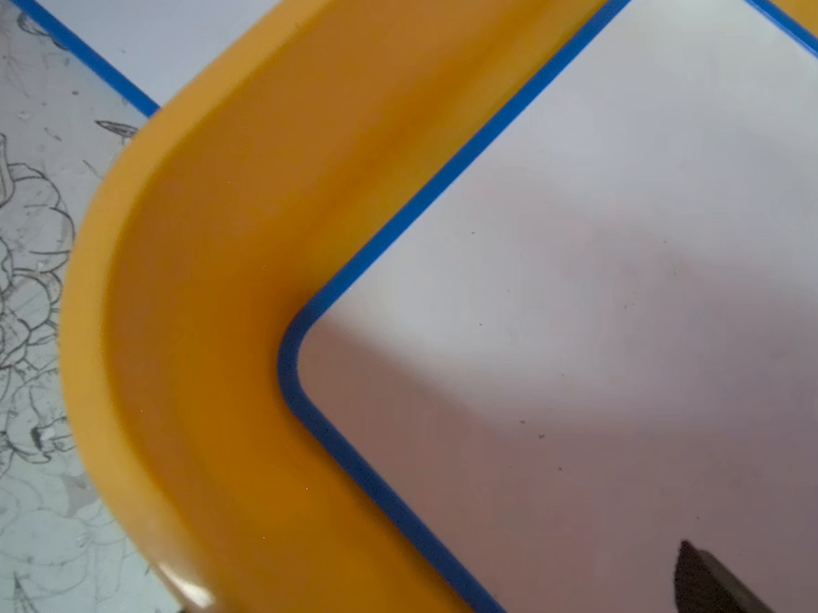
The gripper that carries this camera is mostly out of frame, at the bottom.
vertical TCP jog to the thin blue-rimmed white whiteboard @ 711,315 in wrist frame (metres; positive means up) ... 0.017
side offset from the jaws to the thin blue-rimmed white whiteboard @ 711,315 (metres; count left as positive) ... -0.081
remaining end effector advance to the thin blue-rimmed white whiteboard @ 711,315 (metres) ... 0.082
